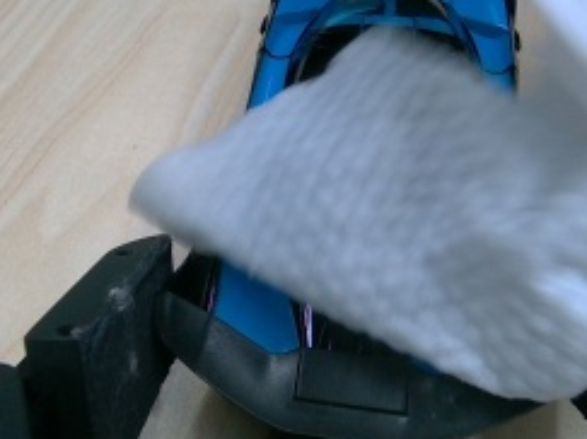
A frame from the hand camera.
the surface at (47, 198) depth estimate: 146mm.
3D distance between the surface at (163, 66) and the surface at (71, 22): 43mm.
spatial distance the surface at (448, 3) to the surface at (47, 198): 116mm.
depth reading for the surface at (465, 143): 75mm.
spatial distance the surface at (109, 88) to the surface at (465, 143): 127mm.
